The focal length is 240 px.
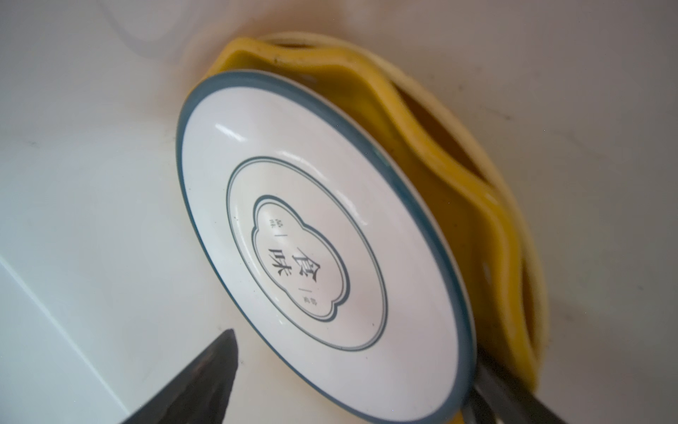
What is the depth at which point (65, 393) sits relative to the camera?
0.677 ft

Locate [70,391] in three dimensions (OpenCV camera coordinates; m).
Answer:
(-0.237, 0.151, 0.208)

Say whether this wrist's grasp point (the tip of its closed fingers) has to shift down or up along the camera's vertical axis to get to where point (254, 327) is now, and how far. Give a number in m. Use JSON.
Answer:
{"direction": "down", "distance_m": 0.027}

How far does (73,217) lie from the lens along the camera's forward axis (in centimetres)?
18.8

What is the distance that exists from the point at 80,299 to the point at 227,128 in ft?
0.73

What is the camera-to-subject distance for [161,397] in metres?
0.07

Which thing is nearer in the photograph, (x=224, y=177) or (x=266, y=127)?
(x=266, y=127)

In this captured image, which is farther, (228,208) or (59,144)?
(59,144)

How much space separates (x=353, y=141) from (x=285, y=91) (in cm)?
2.7

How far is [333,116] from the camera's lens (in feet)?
0.23

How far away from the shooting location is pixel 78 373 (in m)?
0.21

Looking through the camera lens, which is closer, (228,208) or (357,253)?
(357,253)

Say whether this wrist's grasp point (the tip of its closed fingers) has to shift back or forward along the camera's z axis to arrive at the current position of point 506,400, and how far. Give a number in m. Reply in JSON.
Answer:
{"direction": "back", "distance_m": 0.035}

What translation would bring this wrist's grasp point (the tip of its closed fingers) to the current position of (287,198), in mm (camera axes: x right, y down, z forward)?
(-22, -54, 8)

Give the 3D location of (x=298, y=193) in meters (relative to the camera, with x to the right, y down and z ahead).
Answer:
(-0.017, -0.005, 0.095)

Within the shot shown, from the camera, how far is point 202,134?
0.12 metres

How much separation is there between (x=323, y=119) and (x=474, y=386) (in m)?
0.09

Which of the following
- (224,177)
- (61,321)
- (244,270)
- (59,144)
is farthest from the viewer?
(61,321)

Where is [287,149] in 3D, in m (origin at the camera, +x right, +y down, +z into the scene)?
(-0.020, -0.020, 0.087)

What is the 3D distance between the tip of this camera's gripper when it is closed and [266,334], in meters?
0.09

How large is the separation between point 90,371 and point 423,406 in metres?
0.30

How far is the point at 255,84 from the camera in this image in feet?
0.27

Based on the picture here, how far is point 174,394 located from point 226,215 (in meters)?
0.09

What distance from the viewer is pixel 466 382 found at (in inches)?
2.88

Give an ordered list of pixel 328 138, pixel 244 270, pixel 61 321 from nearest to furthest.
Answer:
pixel 328 138 → pixel 244 270 → pixel 61 321

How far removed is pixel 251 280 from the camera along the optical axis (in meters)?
0.15
